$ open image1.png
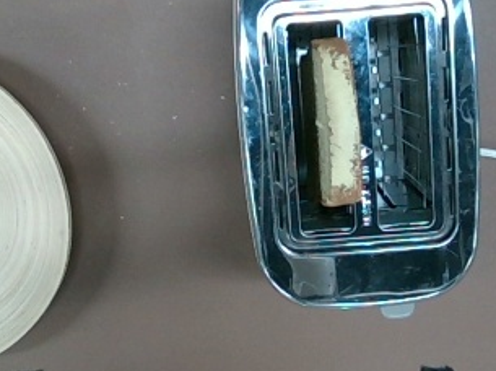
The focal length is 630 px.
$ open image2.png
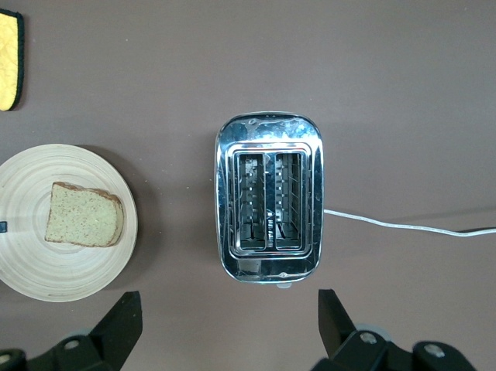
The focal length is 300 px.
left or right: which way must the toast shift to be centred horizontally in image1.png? Left
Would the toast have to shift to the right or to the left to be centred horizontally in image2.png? Right
